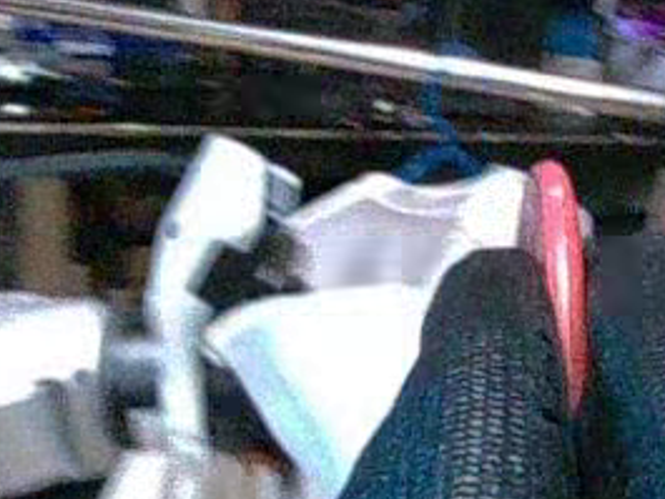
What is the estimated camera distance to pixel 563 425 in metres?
0.067

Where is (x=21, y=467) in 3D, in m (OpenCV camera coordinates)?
(-0.103, 0.073, 0.366)

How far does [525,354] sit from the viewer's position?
71 mm

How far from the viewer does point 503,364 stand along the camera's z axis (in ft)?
0.227

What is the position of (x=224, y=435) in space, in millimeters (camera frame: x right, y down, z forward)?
(-35, 62, 353)

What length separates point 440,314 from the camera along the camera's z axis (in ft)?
0.254

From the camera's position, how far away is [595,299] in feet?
0.266

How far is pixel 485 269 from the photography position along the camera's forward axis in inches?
3.26

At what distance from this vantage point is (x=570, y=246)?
0.289 feet

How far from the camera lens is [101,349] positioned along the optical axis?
14.26 inches

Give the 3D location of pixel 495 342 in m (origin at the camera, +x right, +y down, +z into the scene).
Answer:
(0.012, 0.007, 0.072)

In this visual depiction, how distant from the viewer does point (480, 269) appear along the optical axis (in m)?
0.083
